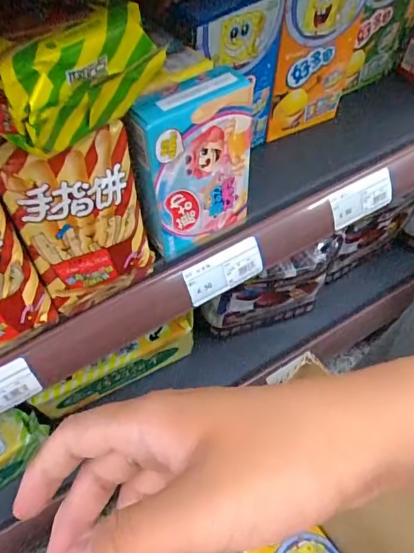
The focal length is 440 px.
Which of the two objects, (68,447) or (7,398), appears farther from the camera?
(7,398)

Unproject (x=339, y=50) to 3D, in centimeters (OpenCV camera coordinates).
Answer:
(12.7, -21.8, 43.1)

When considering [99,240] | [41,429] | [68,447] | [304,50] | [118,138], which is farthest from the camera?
[41,429]

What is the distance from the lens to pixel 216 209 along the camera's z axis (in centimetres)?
37.1

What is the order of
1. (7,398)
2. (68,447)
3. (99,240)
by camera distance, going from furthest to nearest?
(7,398) → (99,240) → (68,447)

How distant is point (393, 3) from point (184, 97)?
305mm

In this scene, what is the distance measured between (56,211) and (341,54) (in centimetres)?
33.3

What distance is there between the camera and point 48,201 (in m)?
0.263

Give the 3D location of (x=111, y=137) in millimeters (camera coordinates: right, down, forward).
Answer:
(-59, -85, 267)

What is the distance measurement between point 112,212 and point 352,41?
31.5cm

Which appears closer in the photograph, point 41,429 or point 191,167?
point 191,167

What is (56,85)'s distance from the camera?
0.671 ft

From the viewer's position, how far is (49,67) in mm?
195

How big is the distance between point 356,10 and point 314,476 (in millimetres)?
422

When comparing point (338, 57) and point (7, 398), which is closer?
point (7, 398)

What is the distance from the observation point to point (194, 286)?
393 millimetres

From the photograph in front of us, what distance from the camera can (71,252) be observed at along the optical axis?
0.300 meters

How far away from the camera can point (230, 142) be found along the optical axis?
1.077ft

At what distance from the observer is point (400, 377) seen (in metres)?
0.158

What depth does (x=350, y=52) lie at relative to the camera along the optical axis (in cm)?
45.4

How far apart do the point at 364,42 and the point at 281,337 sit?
1.305 ft

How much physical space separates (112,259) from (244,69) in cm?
20.6

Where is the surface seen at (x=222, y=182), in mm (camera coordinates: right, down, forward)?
(12, -76, 353)
